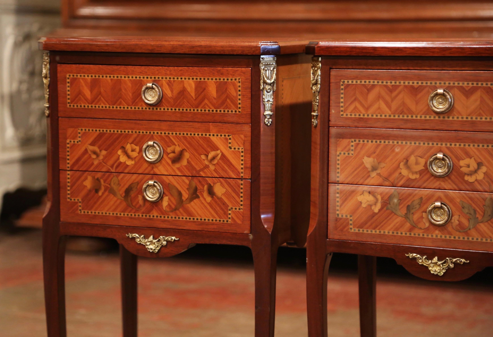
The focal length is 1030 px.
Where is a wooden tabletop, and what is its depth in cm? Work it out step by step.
Pixel: (169, 43)
Edges: (41, 39), (305, 45)
Size in pixels = √((305 − 41)² + (45 − 39)²) = 264 px
Physical size ≈ 44.3 cm
Depth = focal length × physical size / size in pixels = 1030 × 44.3 / 264 = 172.8 cm
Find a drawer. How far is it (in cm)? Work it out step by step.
Pixel: (173, 89)
Edges: (59, 89), (250, 95)
Size in pixels = √((250 − 59)² + (95 − 89)²) = 191 px
Physical size ≈ 31.9 cm
Depth = focal length × physical size / size in pixels = 1030 × 31.9 / 191 = 172.0 cm
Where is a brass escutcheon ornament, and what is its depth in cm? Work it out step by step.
Pixel: (436, 263)
Edges: (405, 255), (468, 262)
Size in pixels = √((468 − 405)² + (262 − 255)²) = 63 px
Physical size ≈ 10.1 cm
Depth = focal length × physical size / size in pixels = 1030 × 10.1 / 63 = 165.1 cm
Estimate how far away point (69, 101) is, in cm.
177.2
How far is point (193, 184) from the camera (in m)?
1.719
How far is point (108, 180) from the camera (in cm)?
176.5
